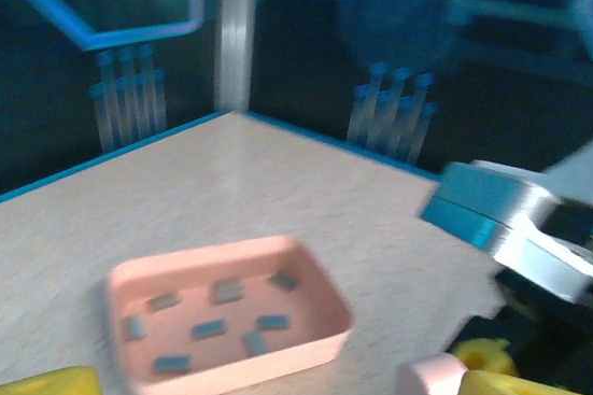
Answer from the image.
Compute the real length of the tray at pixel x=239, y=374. 186 mm
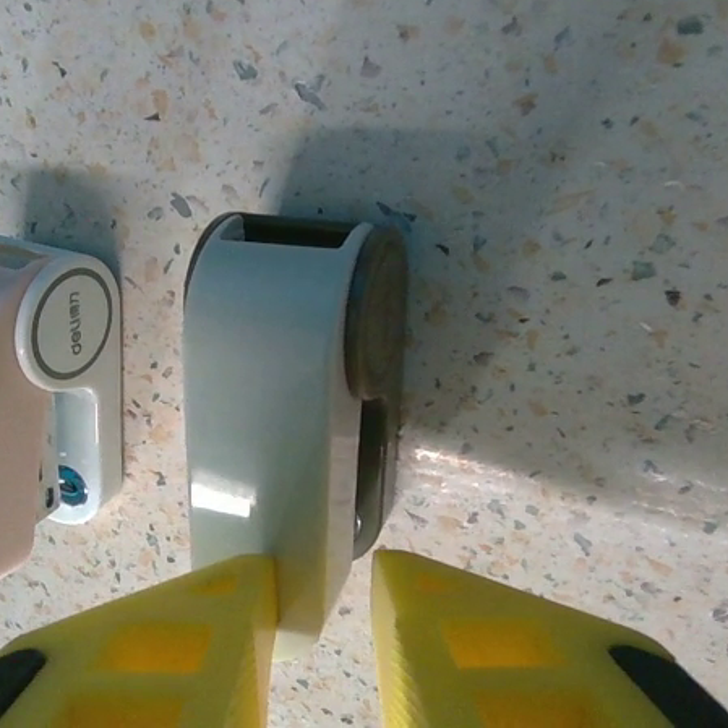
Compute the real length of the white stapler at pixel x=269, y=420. 67 mm
